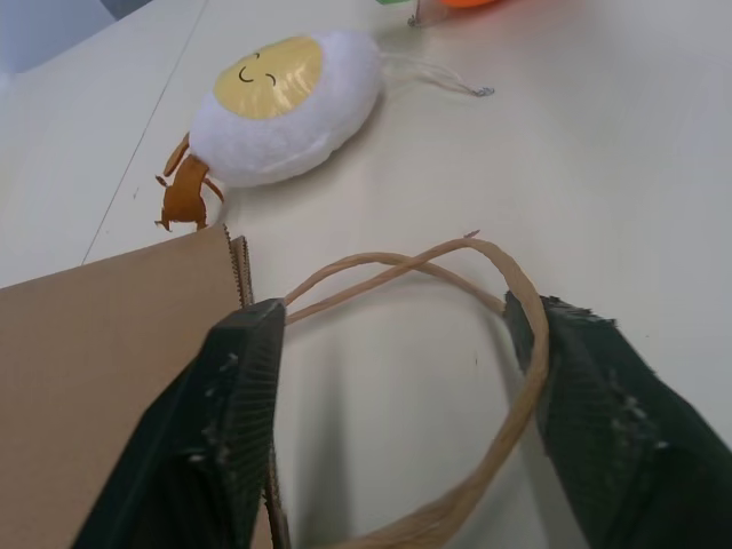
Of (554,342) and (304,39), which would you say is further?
(304,39)

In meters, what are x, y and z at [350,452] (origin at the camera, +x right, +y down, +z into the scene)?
(-0.005, 0.051, 0.134)

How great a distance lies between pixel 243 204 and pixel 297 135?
0.189 feet

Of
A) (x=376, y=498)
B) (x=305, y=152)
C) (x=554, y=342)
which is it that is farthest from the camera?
(x=305, y=152)

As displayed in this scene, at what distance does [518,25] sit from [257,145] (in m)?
0.137

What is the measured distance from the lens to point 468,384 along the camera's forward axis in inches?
5.13

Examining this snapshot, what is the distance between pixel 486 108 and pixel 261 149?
9.7 centimetres

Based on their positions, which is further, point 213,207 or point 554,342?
point 213,207

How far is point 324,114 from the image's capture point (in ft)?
0.619

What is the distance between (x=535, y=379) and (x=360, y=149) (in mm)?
159

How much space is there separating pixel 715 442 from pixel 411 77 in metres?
0.207

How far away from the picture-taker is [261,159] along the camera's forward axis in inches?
7.36

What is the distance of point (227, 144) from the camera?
18.6 centimetres

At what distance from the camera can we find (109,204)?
0.965ft

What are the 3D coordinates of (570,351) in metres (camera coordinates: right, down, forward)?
(0.033, 0.012, 0.073)

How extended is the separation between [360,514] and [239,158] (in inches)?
5.51

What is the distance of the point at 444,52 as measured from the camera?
0.226 meters

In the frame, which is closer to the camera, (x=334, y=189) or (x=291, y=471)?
(x=291, y=471)

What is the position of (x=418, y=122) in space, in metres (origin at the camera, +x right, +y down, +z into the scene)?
(0.023, -0.071, 0.207)

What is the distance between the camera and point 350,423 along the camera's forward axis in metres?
0.139

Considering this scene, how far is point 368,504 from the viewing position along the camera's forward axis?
123 mm

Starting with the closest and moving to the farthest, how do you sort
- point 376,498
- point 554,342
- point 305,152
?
point 554,342 → point 376,498 → point 305,152

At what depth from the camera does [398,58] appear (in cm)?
23.8
